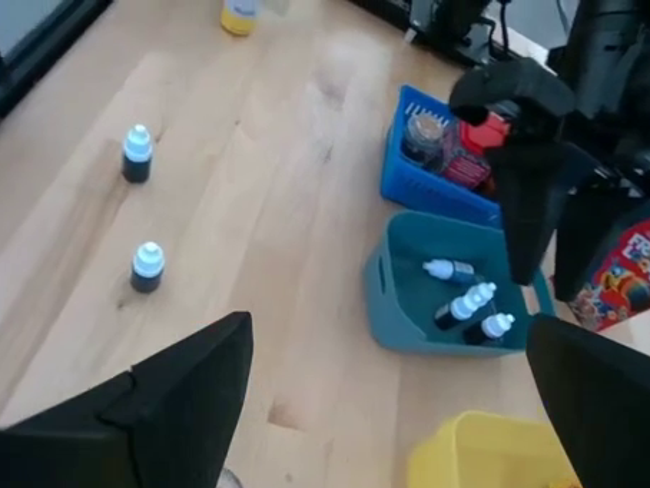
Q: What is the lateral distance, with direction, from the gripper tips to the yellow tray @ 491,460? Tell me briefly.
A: Probably 9.7 centimeters to the right.
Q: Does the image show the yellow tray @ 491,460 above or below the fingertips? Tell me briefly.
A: The yellow tray @ 491,460 appears below the fingertips in the image.
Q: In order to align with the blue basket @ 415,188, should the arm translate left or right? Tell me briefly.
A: Confirmed: right.
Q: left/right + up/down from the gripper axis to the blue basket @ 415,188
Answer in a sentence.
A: It's 4.8 centimeters to the right and 3.6 centimeters down in the gripper's frame.
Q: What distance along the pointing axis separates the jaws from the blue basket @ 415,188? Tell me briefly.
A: About 32.3 centimeters, forward only.
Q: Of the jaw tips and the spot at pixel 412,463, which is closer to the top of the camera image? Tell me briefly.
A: The jaw tips are closer to the top edge than the spot at pixel 412,463.
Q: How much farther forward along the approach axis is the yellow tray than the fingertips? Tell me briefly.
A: About 18.3 centimeters along the axis.
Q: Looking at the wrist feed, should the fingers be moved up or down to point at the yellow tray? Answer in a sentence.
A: Nudge it down.
